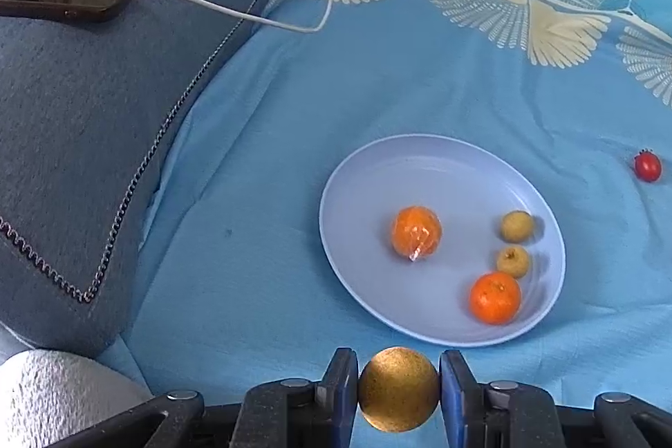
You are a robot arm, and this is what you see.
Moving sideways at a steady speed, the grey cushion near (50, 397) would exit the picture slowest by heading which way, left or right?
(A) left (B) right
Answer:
(B) right
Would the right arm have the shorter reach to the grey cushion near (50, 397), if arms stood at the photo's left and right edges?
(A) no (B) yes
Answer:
(A) no
